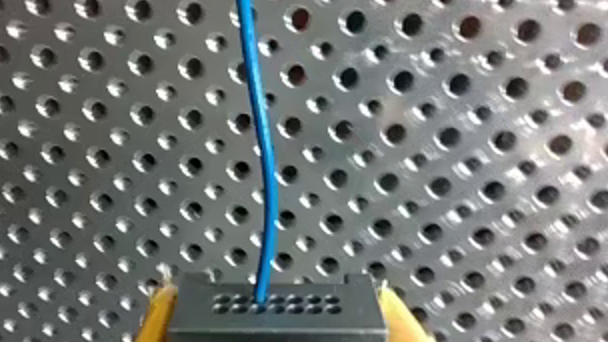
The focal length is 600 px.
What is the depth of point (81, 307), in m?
0.286
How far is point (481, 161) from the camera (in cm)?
23.2
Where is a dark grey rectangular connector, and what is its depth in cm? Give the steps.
Location: (317, 331)
Edges: (171, 323), (385, 325)
Apparent span = sqrt((385 - 171)^2 + (325 - 323)^2) = 214 px
Physical span ≈ 4.0 cm
Distance = focal length * physical span / apparent span = 600 * 4.0 / 214 = 11.2 cm
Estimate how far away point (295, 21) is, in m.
0.225
